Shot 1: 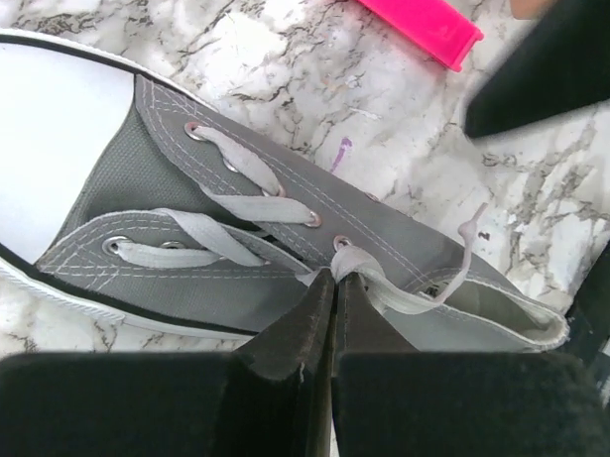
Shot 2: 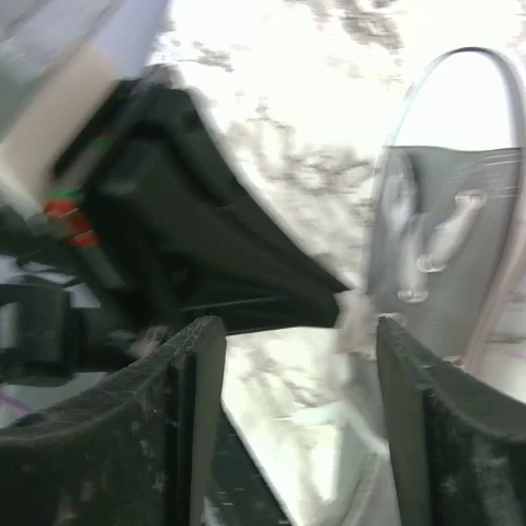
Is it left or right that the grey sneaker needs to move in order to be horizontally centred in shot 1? Right.
